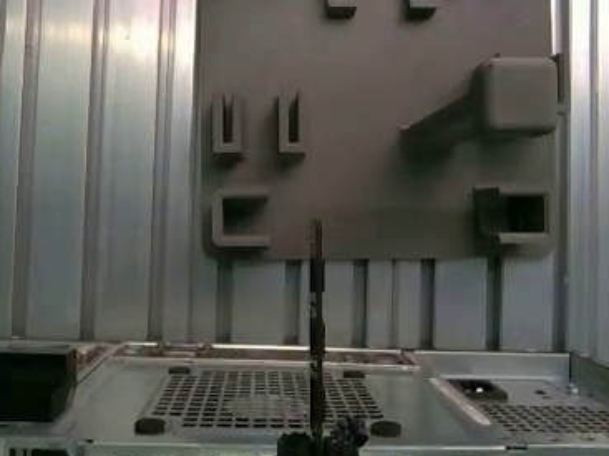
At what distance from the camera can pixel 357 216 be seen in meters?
0.384

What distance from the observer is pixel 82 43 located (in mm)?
375

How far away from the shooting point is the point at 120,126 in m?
0.377

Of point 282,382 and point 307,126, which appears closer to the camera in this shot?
point 282,382

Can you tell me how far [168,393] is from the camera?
272 mm

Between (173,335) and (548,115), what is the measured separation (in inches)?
9.33

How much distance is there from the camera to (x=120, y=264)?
378 millimetres

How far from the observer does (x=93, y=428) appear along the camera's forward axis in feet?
0.731

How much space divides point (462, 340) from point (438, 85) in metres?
0.150

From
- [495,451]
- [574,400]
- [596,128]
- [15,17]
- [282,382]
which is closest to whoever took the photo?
[495,451]

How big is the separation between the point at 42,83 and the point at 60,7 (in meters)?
0.047

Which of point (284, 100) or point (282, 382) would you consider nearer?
point (282, 382)

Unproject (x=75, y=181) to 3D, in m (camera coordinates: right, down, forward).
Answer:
(-0.133, -0.027, 0.376)

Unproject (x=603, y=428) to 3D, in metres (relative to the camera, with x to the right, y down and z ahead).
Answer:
(0.130, 0.088, 0.296)

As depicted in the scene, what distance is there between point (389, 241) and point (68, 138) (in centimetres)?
19.6

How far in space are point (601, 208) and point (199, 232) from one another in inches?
9.40

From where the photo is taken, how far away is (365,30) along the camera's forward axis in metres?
0.382

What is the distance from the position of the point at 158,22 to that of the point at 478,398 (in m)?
0.273

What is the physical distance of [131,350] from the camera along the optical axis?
34.8 cm

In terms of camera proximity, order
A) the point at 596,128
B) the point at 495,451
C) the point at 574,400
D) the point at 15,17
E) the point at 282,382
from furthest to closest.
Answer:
1. the point at 596,128
2. the point at 15,17
3. the point at 574,400
4. the point at 282,382
5. the point at 495,451

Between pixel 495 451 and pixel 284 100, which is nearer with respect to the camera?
pixel 495 451

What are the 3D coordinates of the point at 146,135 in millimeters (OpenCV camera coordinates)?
(-92, -54, 378)

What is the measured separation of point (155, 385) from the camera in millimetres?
283
